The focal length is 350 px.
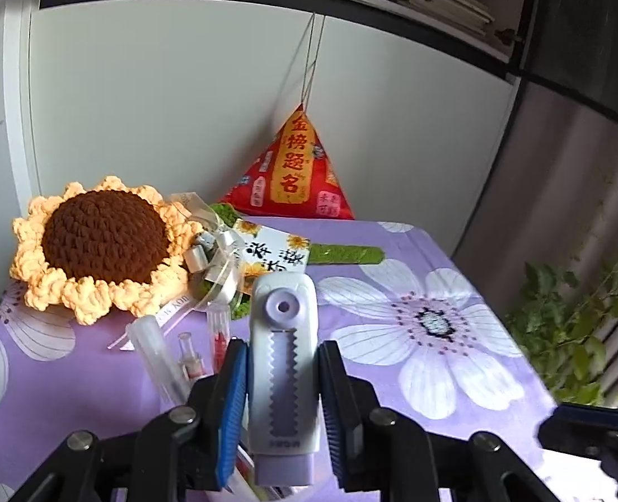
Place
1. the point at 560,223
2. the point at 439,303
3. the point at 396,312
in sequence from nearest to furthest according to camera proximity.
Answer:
the point at 396,312 < the point at 439,303 < the point at 560,223

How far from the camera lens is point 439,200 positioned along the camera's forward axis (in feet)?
2.77

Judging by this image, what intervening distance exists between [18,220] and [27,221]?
0.01 metres

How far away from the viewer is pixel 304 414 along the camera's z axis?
102 mm

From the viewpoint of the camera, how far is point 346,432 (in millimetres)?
70

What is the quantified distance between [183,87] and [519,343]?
2.438ft

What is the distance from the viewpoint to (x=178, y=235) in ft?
1.07

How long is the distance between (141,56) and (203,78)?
0.390 ft

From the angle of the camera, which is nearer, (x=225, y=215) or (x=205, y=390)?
(x=205, y=390)

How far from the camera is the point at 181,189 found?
62.8 centimetres

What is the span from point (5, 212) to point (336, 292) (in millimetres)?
617

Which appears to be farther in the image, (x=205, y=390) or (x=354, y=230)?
(x=354, y=230)

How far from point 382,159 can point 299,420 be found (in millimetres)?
694

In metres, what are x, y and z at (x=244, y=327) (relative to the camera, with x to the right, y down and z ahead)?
(-0.059, 0.070, 0.307)

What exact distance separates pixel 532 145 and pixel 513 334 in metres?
0.53

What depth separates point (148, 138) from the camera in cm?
54.8

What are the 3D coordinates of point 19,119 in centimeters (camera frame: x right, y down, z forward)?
(-50.9, -24.5, 41.6)

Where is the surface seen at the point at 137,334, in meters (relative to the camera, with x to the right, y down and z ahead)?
(-0.062, 0.030, 0.112)

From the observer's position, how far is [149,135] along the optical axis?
21.52 inches

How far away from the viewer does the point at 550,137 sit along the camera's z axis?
68.1 centimetres

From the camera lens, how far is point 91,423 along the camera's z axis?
194 mm

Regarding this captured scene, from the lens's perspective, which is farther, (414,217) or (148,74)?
(414,217)

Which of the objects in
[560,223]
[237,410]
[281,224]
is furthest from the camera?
[560,223]
